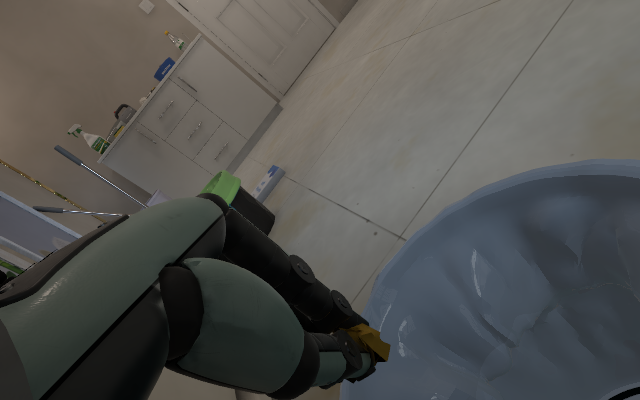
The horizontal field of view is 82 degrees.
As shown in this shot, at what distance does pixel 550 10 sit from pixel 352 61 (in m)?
1.339

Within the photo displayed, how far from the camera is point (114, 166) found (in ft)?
8.620

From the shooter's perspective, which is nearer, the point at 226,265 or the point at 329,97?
the point at 226,265

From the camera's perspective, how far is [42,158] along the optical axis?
2832 millimetres

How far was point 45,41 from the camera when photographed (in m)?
2.704

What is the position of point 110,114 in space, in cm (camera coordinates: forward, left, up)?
(292.5, 165.4, 67.5)

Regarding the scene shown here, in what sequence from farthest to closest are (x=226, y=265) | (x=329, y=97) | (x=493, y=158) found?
(x=329, y=97)
(x=493, y=158)
(x=226, y=265)

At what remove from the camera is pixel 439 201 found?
2.567 feet

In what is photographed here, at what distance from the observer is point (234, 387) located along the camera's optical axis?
3.35 inches

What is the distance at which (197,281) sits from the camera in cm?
7.8

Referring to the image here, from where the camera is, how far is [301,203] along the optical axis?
139.7 cm

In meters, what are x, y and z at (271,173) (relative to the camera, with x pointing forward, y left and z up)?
(1.844, 0.242, 0.132)

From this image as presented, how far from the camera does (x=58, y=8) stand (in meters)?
2.693

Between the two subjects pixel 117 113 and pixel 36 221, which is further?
pixel 117 113

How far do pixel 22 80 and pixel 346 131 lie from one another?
8.682ft

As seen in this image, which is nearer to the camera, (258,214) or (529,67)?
(529,67)

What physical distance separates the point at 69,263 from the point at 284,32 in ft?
11.585

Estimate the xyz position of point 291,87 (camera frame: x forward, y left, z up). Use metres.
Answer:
(3.322, 0.256, 1.009)

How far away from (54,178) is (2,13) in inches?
46.69

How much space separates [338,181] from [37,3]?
284.4cm

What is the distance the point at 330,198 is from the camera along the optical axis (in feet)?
4.004

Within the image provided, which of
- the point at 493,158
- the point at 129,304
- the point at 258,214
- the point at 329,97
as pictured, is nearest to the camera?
the point at 129,304

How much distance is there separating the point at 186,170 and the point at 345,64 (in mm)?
1419
